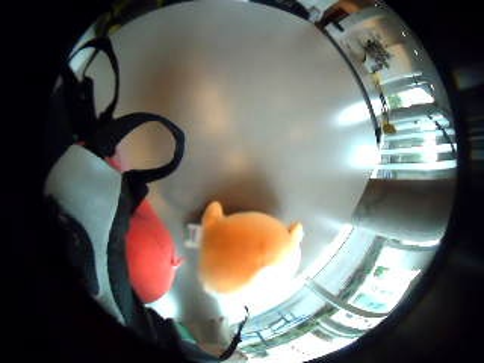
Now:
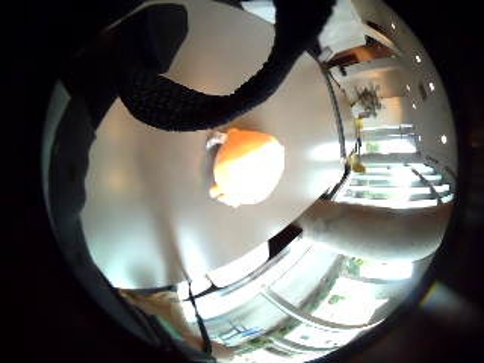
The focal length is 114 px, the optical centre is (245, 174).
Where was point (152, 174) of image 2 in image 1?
[196, 255]
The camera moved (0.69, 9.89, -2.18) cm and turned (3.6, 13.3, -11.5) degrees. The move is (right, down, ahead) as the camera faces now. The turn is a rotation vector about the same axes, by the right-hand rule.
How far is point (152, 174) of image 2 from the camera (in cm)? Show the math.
In image 1: (196, 255)
Lens distortion: too large to triangulate
Depth ≈ 12.1 cm
